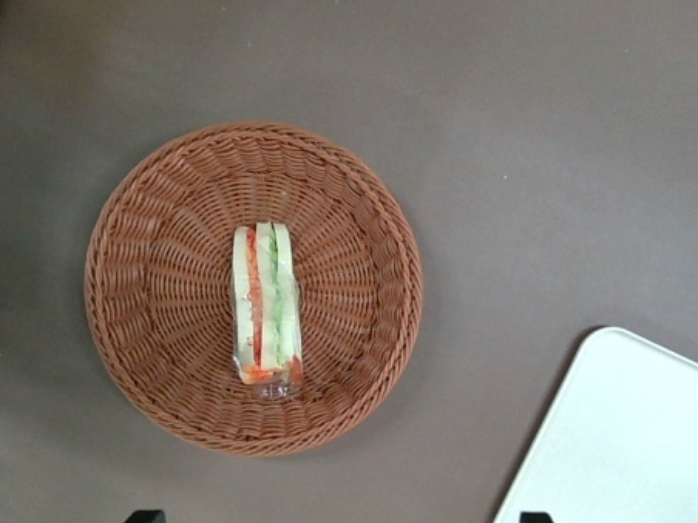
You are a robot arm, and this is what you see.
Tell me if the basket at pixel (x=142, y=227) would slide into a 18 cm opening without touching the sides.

No.

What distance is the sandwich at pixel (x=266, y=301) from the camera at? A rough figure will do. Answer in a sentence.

The distance between the lens and the sandwich at pixel (x=266, y=301) is 50 cm.

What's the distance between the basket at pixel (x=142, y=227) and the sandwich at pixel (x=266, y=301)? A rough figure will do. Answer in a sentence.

The distance from the basket at pixel (x=142, y=227) to the sandwich at pixel (x=266, y=301) is 15 cm.

